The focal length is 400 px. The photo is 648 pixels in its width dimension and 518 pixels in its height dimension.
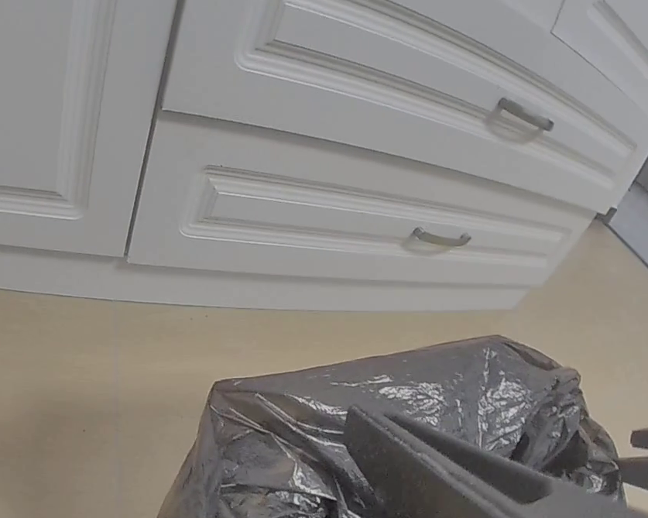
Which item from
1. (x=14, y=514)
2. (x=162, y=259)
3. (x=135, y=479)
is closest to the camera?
(x=14, y=514)

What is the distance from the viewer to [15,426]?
11.06 inches

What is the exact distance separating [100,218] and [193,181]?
100 mm

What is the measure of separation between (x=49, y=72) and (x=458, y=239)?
0.532 m

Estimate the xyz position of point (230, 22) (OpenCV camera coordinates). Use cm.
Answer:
(-5.9, -17.6, 26.5)

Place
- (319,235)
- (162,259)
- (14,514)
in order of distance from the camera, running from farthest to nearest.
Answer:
(319,235), (162,259), (14,514)

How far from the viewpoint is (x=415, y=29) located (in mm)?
336

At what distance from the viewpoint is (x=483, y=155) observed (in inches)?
18.82

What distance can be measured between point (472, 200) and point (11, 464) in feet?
1.945

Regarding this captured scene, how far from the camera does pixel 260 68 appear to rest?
0.302 m

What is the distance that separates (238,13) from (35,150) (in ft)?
0.676

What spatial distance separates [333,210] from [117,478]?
34.7cm

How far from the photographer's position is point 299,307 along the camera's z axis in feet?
1.901

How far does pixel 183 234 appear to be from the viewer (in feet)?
1.298

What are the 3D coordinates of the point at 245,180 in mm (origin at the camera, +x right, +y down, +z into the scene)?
(-74, -76, 382)

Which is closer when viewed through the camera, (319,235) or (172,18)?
(172,18)

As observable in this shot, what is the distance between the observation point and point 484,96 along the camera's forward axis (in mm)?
418

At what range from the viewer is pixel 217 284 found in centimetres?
48.2

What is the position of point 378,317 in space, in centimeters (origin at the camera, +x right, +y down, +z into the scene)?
(8.6, 9.1, 66.1)

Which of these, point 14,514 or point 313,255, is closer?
point 14,514

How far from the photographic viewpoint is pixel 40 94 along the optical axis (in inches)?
9.43

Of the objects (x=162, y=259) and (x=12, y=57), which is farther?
(x=162, y=259)

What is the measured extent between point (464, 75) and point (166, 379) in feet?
1.435
